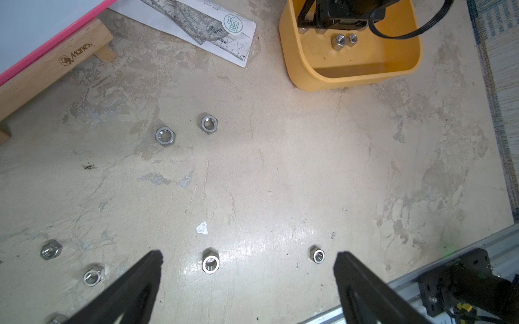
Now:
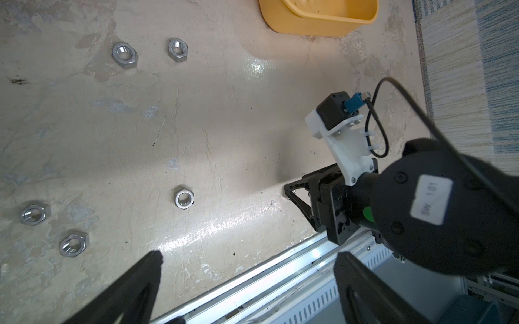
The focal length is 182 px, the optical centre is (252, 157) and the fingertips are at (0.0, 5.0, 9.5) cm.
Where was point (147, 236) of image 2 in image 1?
[177, 297]
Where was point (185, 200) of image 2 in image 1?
[212, 263]
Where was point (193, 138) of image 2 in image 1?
[220, 203]
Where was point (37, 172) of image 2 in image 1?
[97, 239]
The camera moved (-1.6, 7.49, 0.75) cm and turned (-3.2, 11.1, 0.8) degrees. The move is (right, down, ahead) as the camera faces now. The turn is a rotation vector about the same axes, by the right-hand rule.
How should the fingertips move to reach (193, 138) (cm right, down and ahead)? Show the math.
Match in image 1: (220, 203)
Lens distortion: small, but non-square pixels can throw off triangulation
Estimated depth ≈ 25.4 cm
Right of the camera ≈ -8.2 cm
Down from the camera ≈ -2.5 cm
From the fingertips = (right, down, depth) - fingertips = (-8.2, -2.5, 25.4) - (0.0, 5.0, 9.5) = (-8.2, -7.5, 15.9) cm
Between the fingers? no
